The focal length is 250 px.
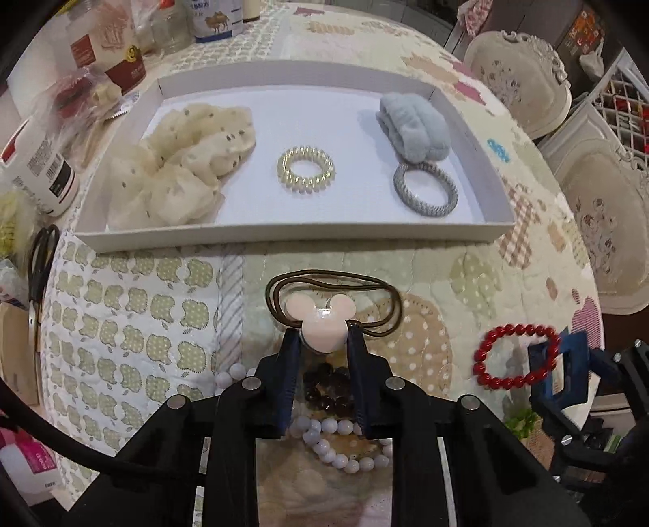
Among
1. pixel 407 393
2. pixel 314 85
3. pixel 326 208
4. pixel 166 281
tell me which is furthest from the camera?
pixel 314 85

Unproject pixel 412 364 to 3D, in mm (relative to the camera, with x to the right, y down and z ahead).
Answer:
(56, 58, 144)

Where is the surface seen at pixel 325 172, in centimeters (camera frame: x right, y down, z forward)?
(0.0, -7.3, 17.4)

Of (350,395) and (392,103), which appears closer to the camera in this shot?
(350,395)

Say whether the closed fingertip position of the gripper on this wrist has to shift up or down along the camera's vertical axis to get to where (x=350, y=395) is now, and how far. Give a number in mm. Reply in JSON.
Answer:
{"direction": "down", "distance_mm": 36}

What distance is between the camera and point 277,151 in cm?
18.0

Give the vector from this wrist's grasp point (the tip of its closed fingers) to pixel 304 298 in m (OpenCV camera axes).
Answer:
(-0.010, -0.021, -0.002)

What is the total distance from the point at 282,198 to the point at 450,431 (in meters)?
0.16

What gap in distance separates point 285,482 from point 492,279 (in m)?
0.21

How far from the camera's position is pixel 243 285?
146 mm

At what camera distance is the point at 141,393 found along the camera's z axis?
0.11m

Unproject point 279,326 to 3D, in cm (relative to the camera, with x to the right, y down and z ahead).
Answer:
(-2.6, 3.1, 14.1)

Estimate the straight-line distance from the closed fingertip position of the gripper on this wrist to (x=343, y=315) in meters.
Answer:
0.02

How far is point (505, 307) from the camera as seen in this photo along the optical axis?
0.554ft

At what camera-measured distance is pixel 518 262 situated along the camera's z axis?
187 millimetres

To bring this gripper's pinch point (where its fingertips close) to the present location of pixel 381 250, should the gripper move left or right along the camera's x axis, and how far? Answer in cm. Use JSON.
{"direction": "right", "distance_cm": 3.9}

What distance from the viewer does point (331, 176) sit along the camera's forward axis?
0.573 feet

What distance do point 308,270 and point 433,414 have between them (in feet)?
0.36

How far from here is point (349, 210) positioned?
171mm

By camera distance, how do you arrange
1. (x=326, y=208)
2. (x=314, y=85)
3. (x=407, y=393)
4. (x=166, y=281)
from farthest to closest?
(x=314, y=85)
(x=326, y=208)
(x=166, y=281)
(x=407, y=393)

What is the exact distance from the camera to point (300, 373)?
134mm

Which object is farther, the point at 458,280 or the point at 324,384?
the point at 458,280

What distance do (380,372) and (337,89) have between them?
282 mm

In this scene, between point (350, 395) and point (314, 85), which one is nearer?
point (350, 395)

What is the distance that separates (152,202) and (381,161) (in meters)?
0.18

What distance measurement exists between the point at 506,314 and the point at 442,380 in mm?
86

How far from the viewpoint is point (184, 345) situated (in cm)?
12.7
